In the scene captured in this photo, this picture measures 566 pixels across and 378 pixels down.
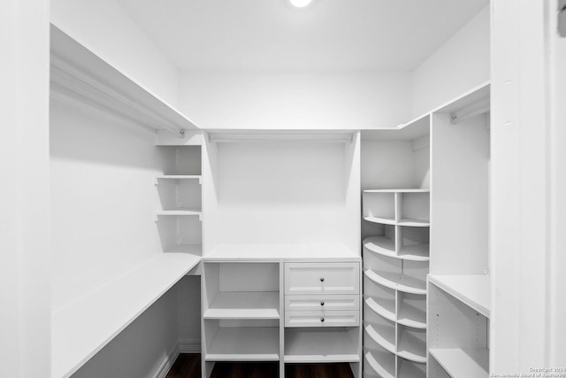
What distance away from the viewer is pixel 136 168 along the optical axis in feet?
5.38

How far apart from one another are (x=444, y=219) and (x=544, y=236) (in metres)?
1.24

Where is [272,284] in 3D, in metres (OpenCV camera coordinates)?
(-0.09, 0.86, 2.21)

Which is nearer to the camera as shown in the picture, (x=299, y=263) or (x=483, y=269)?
(x=483, y=269)

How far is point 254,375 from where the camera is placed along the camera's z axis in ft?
6.49

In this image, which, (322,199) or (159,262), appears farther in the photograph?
(322,199)

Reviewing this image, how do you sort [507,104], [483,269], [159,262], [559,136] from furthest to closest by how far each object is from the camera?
[159,262] → [483,269] → [507,104] → [559,136]

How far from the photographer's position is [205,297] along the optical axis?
6.13 feet

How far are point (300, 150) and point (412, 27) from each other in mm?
1165

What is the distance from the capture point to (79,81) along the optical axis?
1.02m

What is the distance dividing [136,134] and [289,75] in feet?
4.36

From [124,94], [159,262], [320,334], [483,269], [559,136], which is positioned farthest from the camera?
[320,334]

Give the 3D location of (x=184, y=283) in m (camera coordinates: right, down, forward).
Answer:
(-0.89, 0.86, 2.22)

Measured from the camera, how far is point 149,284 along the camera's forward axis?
4.50 feet

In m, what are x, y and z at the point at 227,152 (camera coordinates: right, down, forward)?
(-0.50, -0.33, 2.21)

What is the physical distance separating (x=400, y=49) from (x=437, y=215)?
1.29 meters

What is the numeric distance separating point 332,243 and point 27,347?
2.04 metres

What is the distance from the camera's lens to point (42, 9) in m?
0.41

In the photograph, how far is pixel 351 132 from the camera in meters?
1.93

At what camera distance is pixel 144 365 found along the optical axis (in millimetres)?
1740

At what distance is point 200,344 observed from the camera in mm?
2242

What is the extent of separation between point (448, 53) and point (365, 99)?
643 mm
